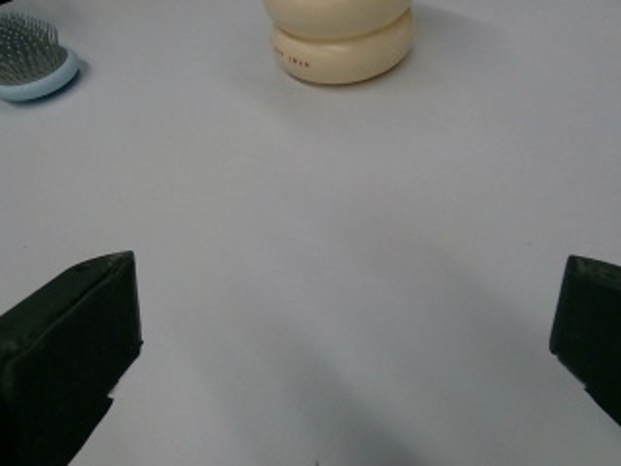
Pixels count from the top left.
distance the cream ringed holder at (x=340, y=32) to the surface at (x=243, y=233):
14 cm
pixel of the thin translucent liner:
Can't see any thin translucent liner
